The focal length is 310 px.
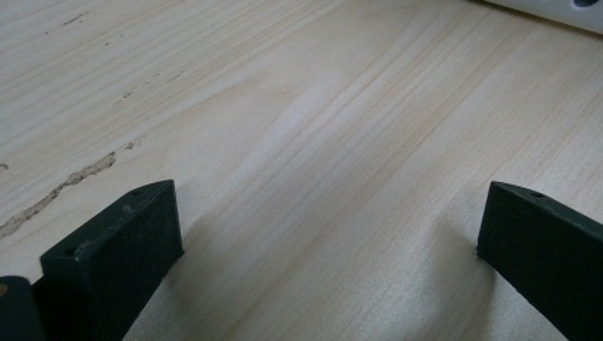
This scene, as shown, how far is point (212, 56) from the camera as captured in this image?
0.13 metres

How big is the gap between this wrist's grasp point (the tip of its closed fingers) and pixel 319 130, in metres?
0.02

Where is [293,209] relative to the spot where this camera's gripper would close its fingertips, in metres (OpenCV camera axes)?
(-0.012, 0.005, -0.011)

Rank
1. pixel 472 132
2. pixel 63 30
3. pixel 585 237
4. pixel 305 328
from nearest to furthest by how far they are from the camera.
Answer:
1. pixel 585 237
2. pixel 305 328
3. pixel 472 132
4. pixel 63 30

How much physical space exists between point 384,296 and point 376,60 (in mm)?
95

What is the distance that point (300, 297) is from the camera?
0.09m

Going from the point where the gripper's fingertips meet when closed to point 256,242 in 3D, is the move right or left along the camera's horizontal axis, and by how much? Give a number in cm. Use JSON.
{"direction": "left", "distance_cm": 2.4}

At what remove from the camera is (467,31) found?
142 mm

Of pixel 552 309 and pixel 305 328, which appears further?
pixel 305 328

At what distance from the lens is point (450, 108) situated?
0.12m

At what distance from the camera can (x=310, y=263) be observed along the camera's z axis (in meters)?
0.10

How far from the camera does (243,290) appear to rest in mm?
91

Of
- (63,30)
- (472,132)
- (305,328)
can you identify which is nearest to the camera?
(305,328)

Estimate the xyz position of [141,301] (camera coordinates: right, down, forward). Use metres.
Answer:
(-0.035, 0.029, 0.067)

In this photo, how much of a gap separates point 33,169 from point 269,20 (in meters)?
0.11

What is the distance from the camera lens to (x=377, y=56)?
0.442 feet

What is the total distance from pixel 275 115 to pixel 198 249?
0.184ft

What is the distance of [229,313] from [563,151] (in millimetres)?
130

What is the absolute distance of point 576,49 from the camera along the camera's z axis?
5.42 inches

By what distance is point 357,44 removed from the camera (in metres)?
0.14

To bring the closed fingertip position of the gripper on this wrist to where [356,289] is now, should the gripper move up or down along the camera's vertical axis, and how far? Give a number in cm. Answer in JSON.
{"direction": "down", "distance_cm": 2.8}

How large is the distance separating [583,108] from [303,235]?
0.12 metres

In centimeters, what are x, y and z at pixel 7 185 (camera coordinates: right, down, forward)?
(-10.2, 0.5, 10.6)

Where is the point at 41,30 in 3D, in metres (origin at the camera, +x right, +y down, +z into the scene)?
(-0.120, -0.065, 0.141)

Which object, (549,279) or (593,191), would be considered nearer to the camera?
(549,279)

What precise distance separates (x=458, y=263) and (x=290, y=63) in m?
0.10

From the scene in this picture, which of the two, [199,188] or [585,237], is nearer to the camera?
[585,237]
